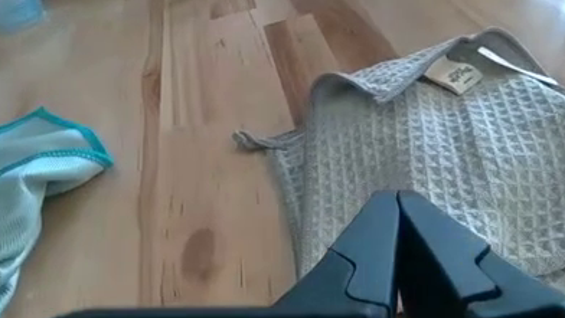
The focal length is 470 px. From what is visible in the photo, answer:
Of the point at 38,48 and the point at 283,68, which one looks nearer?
the point at 283,68

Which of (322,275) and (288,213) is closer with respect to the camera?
(322,275)

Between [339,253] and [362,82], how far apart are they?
0.197 m

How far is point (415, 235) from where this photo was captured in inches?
3.20

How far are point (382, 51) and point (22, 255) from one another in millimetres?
255

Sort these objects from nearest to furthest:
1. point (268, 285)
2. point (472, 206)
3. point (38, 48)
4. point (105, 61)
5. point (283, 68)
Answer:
point (472, 206)
point (268, 285)
point (283, 68)
point (105, 61)
point (38, 48)

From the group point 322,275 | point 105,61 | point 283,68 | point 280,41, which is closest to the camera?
point 322,275

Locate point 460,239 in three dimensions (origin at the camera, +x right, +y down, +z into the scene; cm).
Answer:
(3.0, 1.4, 7.6)

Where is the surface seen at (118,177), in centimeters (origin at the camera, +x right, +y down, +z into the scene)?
(-9.8, 1.1, 30.6)

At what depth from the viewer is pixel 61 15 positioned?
525mm

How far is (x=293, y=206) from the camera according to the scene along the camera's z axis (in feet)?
0.826

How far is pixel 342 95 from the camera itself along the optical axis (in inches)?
10.58

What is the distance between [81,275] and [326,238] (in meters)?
0.127

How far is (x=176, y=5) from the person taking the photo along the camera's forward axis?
48.3 centimetres

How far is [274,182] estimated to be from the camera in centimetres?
27.1

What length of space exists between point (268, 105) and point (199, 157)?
0.195 ft

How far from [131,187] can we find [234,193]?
2.61 inches

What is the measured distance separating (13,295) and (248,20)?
27.3 cm

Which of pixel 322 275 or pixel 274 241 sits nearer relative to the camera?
pixel 322 275

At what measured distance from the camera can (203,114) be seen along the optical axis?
335mm

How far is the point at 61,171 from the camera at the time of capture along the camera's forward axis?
0.278m

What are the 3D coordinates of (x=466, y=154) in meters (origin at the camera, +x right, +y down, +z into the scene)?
(0.088, -0.002, 0.212)

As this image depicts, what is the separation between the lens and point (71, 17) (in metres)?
0.513
